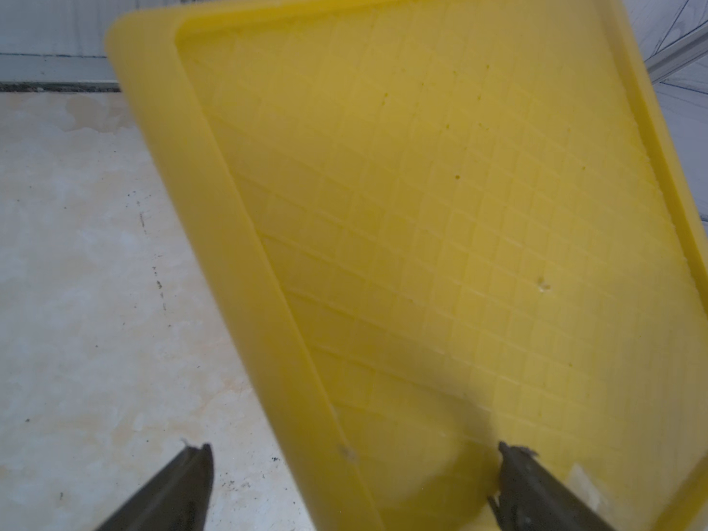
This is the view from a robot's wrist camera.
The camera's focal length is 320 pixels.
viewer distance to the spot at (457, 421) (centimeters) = 8.8
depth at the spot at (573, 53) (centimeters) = 13.6
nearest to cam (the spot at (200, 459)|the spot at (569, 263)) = spot at (200, 459)
